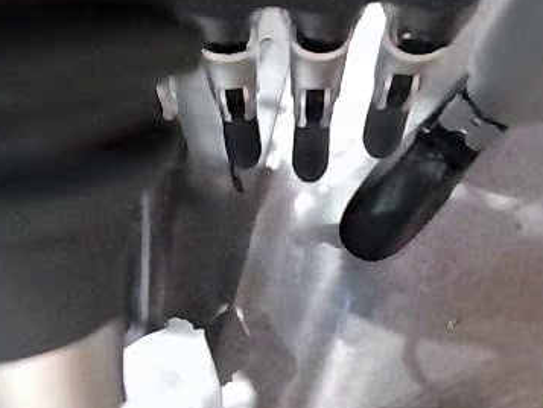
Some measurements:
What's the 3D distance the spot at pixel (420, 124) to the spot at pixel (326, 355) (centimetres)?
25.6 centimetres.

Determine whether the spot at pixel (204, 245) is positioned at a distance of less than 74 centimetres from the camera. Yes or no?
Yes.

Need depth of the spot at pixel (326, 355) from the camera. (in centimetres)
51.5 centimetres.

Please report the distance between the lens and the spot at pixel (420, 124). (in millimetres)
487 millimetres.

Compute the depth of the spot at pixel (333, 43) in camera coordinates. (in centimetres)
14.5 centimetres.

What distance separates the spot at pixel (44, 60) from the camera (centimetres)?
5.0 centimetres.

